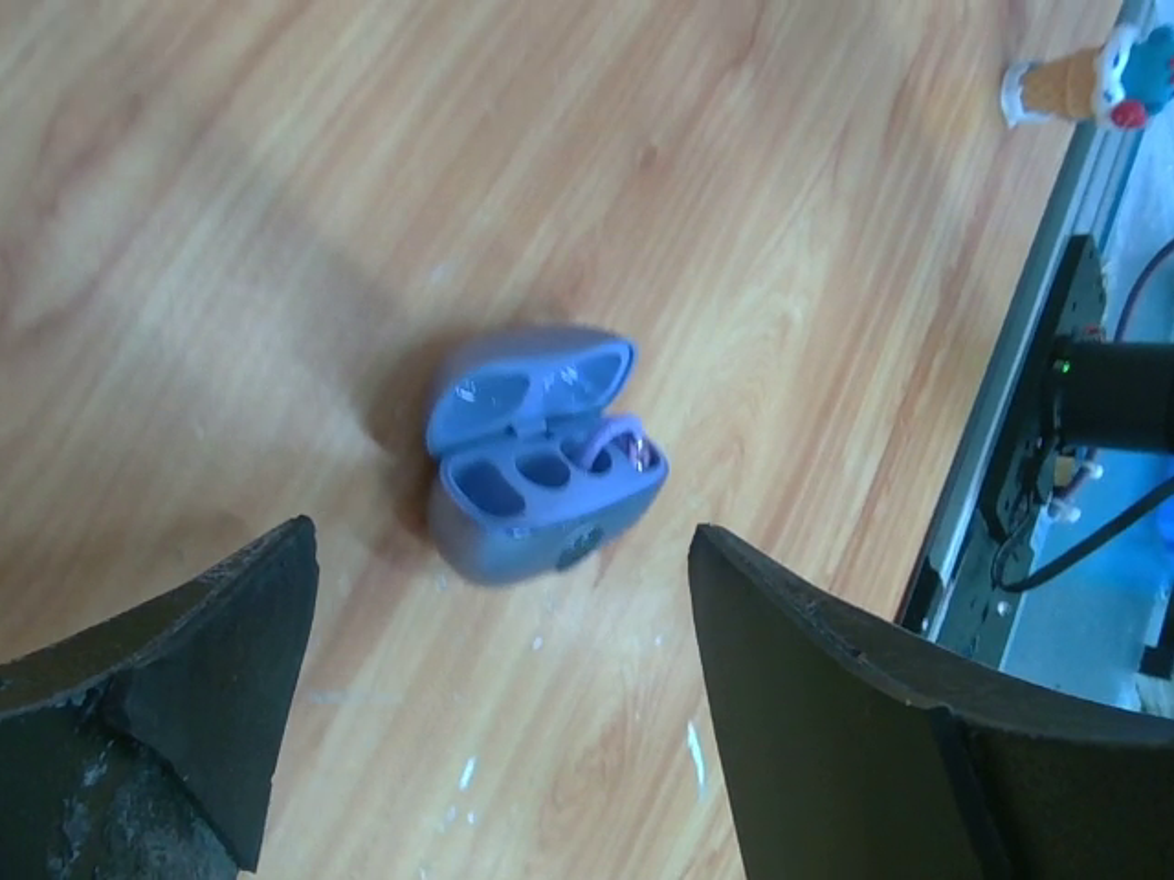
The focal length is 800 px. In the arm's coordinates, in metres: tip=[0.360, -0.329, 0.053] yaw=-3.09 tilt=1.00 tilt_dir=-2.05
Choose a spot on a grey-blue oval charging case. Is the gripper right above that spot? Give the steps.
Grey-blue oval charging case: at (531, 508)
Where the gripper would land: (386, 509)
Gap right in the image ≈ 0.017 m
Gap up in the image ≈ 0.002 m
Image right, in the arm's axes = (cos(yaw), sin(yaw)) = (cos(-3.09), sin(-3.09)) = (-0.999, -0.052)
Image up, in the arm's axes = (-sin(yaw), cos(yaw)) = (0.052, -0.999)
Move = gap right × image right + gap up × image up = 0.017 × (-0.999, -0.052) + 0.002 × (0.052, -0.999) = (-0.017, -0.003) m
Target = tip + move = (0.360, -0.329) + (-0.017, -0.003) = (0.343, -0.332) m
Distance to move = √((-0.017)² + (-0.003)²) = 0.017 m
Lined up (within 0.02 m)? 0.017 < 0.02, so yes
